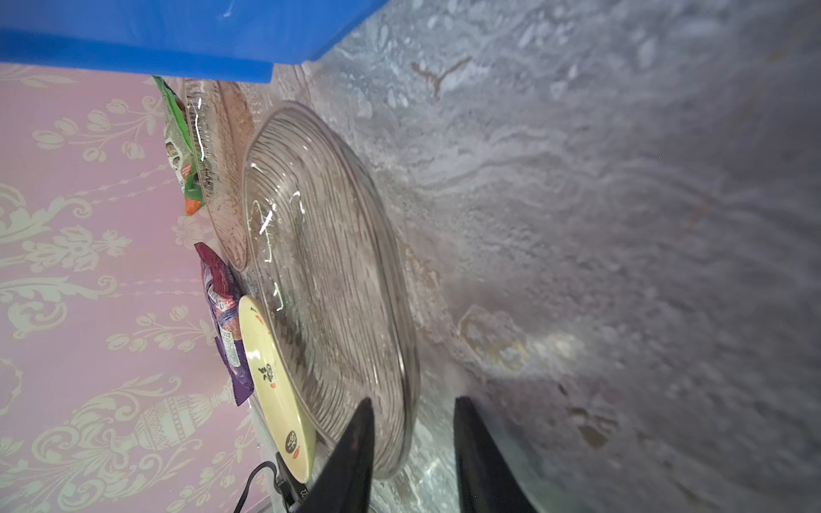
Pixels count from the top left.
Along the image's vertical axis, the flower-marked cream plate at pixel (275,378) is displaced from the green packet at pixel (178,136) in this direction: down.
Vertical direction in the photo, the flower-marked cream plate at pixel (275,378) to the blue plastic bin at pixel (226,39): up.
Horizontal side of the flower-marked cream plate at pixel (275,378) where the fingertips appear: right
